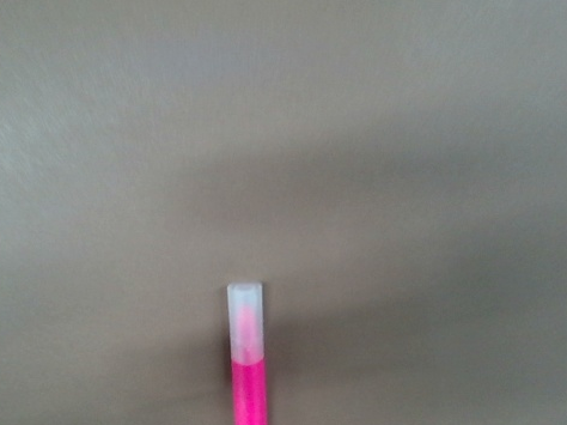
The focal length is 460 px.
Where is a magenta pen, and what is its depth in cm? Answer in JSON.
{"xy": [245, 296], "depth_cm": 21.0}
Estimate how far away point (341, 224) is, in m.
0.209
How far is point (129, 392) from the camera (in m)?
0.225
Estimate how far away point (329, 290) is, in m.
0.217
